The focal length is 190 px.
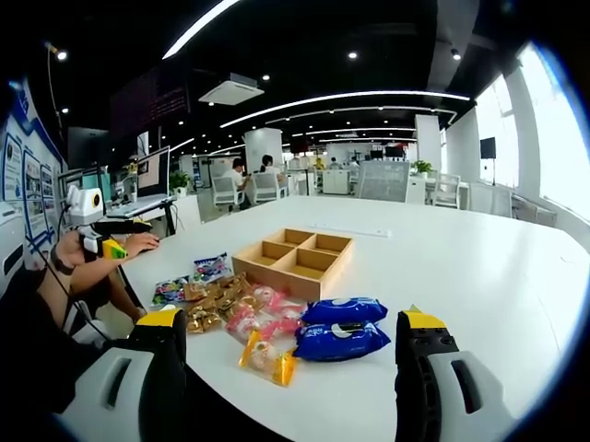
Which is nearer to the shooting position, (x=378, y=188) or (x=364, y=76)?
(x=378, y=188)

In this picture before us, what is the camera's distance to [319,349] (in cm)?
18.4

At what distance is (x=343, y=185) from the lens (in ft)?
17.764

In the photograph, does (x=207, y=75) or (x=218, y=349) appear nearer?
(x=218, y=349)

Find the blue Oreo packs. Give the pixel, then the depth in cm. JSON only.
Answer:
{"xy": [343, 339], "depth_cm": 18.5}

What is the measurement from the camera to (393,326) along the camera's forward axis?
22.7 centimetres

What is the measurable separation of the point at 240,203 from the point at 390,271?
3650mm

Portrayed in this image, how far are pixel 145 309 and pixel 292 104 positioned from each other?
4828 millimetres

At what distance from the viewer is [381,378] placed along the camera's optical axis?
0.151 metres

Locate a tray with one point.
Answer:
(302, 273)

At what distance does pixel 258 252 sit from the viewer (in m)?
0.459

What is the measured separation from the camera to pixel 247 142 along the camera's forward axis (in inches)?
196.44

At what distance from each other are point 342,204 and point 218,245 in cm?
68.5

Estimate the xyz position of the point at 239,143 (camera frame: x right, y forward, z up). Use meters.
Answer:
(-1.533, 5.208, 2.400)

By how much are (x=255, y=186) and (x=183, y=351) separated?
3.531 metres

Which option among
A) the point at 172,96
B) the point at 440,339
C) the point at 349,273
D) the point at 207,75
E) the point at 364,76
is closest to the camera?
the point at 440,339

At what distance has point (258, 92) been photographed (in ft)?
9.545

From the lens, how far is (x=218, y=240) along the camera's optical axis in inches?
24.08

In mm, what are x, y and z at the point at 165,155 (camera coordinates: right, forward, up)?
(-583, 720, 323)
